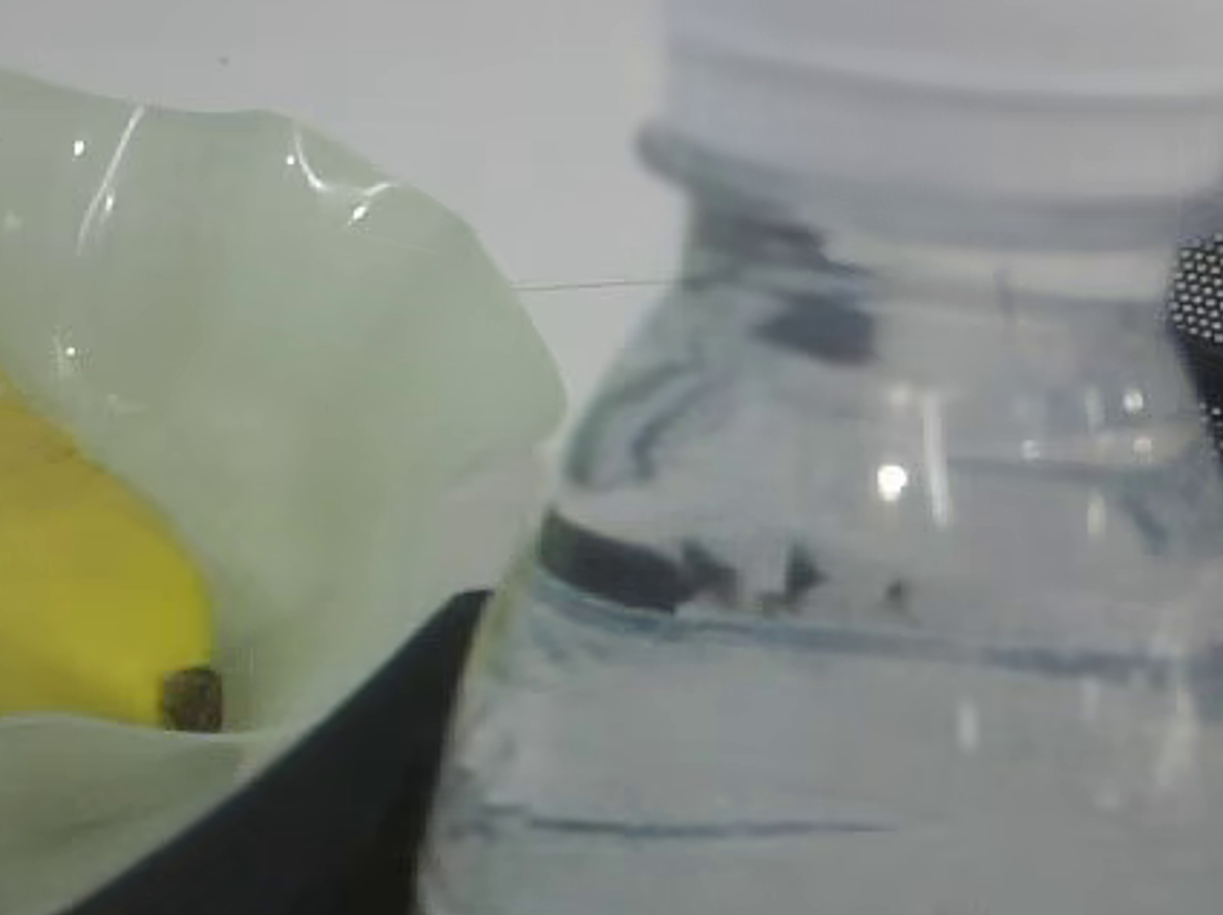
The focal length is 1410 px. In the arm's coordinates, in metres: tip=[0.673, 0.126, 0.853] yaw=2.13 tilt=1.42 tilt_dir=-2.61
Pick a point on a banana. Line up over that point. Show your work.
Banana: pixel (44, 594)
Where the gripper would land: below the picture
Error right in the picture ≈ -0.101 m
Error up in the picture ≈ 0.070 m
Picture right, in the arm's axes = (cos(yaw), sin(yaw)) = (cos(2.13), sin(2.13)) = (-0.531, 0.848)
Picture up, in the arm's axes = (-sin(yaw), cos(yaw)) = (-0.848, -0.531)
Move = error right * picture right + error up * picture up = -0.101 * (-0.531, 0.848) + 0.070 * (-0.848, -0.531) = (-0.006, -0.123) m
Target = tip + move = (0.673, 0.126) + (-0.006, -0.123) = (0.667, 0.003) m
Distance to move = sqrt((-0.006)^2 + (-0.123)^2) = 0.123 m
Already lined up (within 0.02 m)? 0.123 >= 0.02, so no
